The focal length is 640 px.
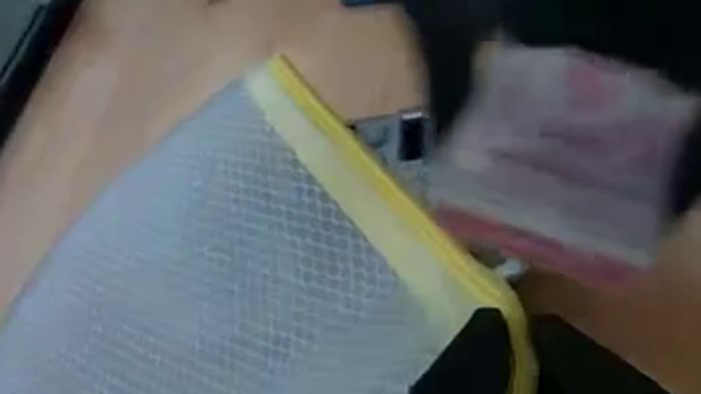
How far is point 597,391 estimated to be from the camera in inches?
2.67

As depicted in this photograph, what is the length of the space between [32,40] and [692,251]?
0.50m

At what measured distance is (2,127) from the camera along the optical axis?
0.50 m

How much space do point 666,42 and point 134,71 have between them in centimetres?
43.4

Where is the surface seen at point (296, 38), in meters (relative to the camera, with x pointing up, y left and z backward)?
(0.101, 0.033, -0.420)

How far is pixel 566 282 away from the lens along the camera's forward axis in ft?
0.82

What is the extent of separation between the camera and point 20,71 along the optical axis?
0.52m

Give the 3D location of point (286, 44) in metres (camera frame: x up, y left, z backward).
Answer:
(0.097, 0.039, -0.420)

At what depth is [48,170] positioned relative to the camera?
0.45 m

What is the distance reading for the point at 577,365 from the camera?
0.07 meters

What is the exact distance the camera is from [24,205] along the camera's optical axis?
44.4 centimetres

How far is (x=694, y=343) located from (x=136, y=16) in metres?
0.46

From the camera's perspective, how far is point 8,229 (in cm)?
43.6

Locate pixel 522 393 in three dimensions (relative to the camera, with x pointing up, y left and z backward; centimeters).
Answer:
(-2.8, -2.4, -8.7)

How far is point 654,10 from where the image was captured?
3.62 inches
